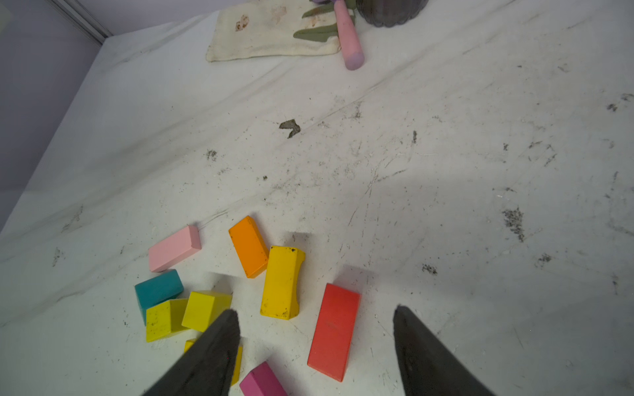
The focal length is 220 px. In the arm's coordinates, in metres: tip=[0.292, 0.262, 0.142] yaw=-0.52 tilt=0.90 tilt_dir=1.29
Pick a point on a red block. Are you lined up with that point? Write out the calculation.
Red block: at (334, 332)
Where the gripper would land if it went straight down: (347, 304)
Error right in the image ≈ -0.011 m
Error up in the image ≈ -0.020 m
Image right, in the arm's axes = (cos(yaw), sin(yaw)) = (cos(-0.52), sin(-0.52)) = (0.868, -0.497)
Image up, in the arm's axes = (-sin(yaw), cos(yaw)) = (0.497, 0.868)
Move = error right × image right + error up × image up = -0.011 × (0.868, -0.497) + (-0.020) × (0.497, 0.868) = (-0.019, -0.012) m
Target = tip + move = (0.292, 0.262) + (-0.019, -0.012) = (0.273, 0.250) m
Length of the move = √((-0.019)² + (-0.012)²) = 0.022 m
Lined up (within 0.02 m)? 0.022 ≥ 0.02, so no
